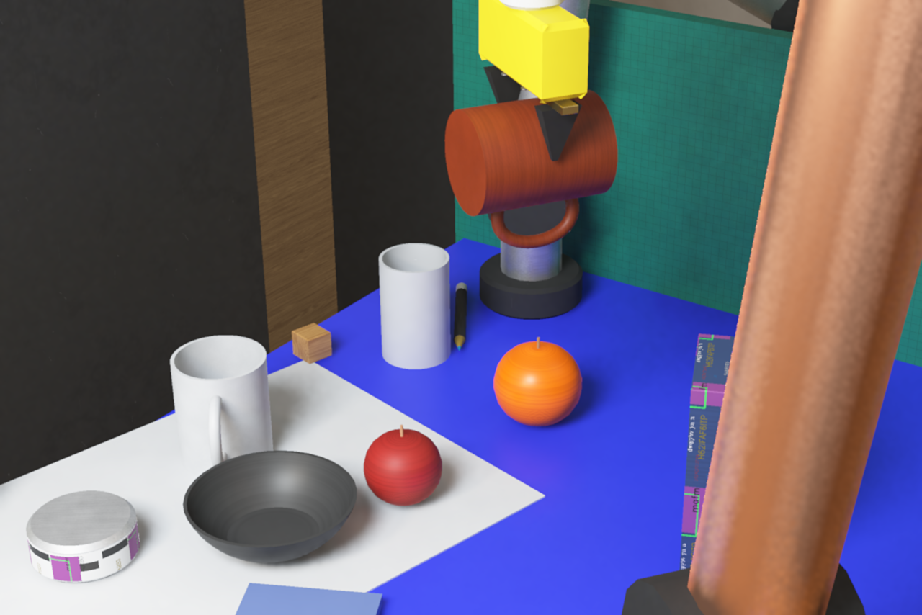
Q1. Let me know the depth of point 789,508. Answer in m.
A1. 0.81

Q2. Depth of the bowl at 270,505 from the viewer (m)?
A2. 1.30

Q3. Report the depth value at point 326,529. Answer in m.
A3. 1.21

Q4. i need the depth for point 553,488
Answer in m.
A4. 1.33

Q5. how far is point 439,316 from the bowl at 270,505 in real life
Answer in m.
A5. 0.29

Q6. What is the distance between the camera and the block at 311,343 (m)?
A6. 1.52

